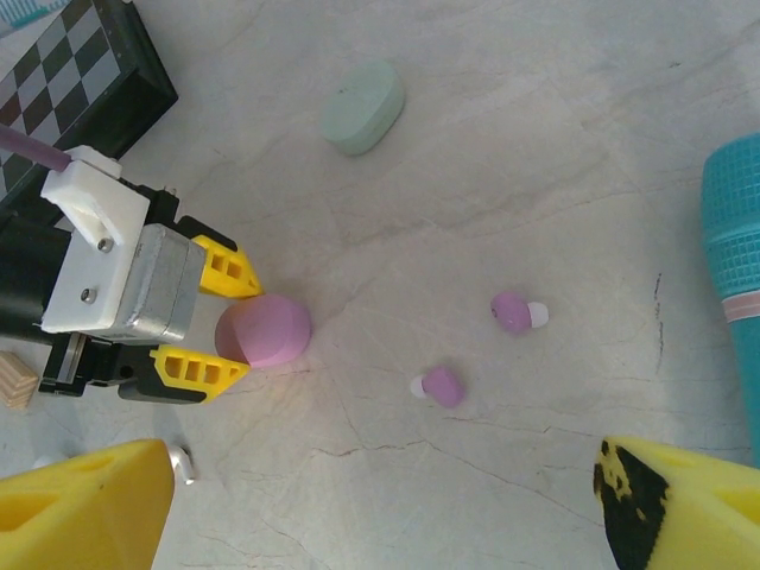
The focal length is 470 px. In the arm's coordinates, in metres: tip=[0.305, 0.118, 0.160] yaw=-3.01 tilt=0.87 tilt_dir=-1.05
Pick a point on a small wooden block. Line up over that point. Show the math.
Small wooden block: at (19, 380)
Spot straight below the gripper: (510, 451)
Error right in the picture ≈ -0.397 m
Error up in the picture ≈ 0.059 m
Picture right, in the arm's axes = (cos(yaw), sin(yaw)) = (cos(-3.01), sin(-3.01)) = (-0.991, -0.131)
Picture up, in the arm's axes = (-sin(yaw), cos(yaw)) = (0.131, -0.991)
Move = error right × picture right + error up × picture up = -0.397 × (-0.991, -0.131) + 0.059 × (0.131, -0.991) = (0.401, -0.006) m
Target = tip + move = (0.305, 0.118) + (0.401, -0.006) = (0.706, 0.112) m
Distance to move = √(0.401² + (-0.006)²) = 0.401 m
Already lined up (within 0.02 m)? 0.401 ≥ 0.02, so no
